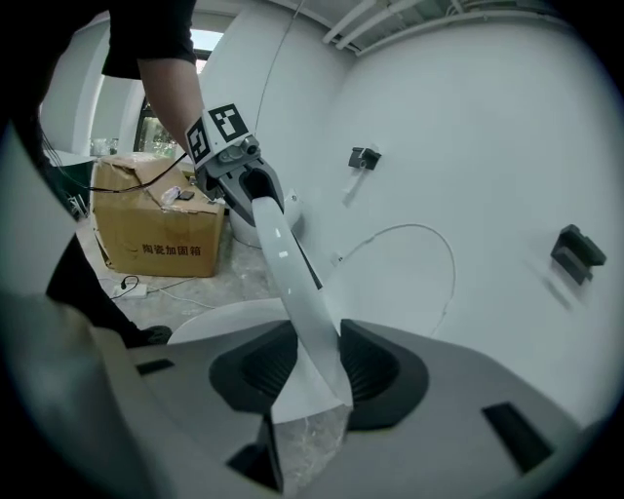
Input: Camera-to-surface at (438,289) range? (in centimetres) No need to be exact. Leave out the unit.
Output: 28
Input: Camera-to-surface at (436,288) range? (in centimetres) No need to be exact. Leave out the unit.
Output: 29
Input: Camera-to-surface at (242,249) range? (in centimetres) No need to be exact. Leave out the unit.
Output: 125
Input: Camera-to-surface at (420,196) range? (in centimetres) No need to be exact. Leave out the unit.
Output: 58
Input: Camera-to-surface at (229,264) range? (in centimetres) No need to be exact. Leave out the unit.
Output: 102
